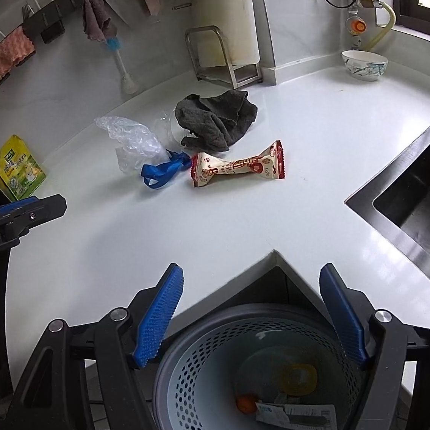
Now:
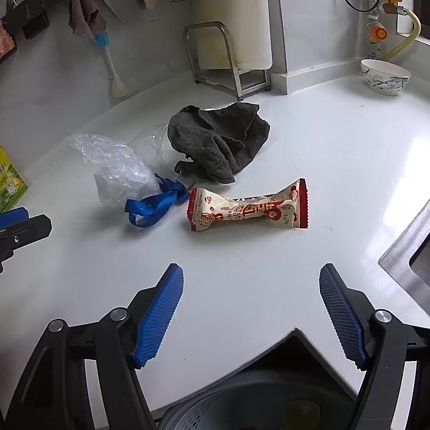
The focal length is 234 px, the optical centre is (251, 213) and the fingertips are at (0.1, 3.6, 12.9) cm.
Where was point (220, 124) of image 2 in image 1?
[217, 107]
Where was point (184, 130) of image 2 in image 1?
[188, 111]
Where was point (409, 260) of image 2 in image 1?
[375, 202]
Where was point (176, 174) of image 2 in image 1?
[182, 146]
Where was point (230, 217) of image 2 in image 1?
[223, 171]
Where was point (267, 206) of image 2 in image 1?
[251, 161]
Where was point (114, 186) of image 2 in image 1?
[133, 156]
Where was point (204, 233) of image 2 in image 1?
[203, 187]
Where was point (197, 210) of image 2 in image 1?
[198, 168]
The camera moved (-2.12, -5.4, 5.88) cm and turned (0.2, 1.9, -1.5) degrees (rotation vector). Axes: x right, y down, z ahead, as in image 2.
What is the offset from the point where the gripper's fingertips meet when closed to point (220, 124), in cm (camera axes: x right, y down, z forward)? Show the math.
Same point in image 1: (217, 107)
Lens distortion: too large to triangulate
Depth by eye ≈ 28.4 cm
Right of the camera ≈ -4.0 cm
Down from the camera ≈ -11.6 cm
From the fingertips = (right, down, depth) - fingertips = (-4.0, -11.6, 28.4) - (0.1, 3.6, 12.9) = (-4.1, -15.2, 15.5) cm
Would the fingertips close on that exact spot? no
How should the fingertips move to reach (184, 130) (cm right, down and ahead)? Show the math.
Same point in image 1: (188, 111)
Lens distortion: too large to triangulate
Depth by eye ≈ 23.7 cm
Right of the camera ≈ -7.3 cm
Down from the camera ≈ -9.1 cm
From the fingertips = (right, down, depth) - fingertips = (-7.3, -9.1, 23.7) - (0.1, 3.6, 12.9) = (-7.4, -12.7, 10.8) cm
Would the fingertips close on that exact spot? no
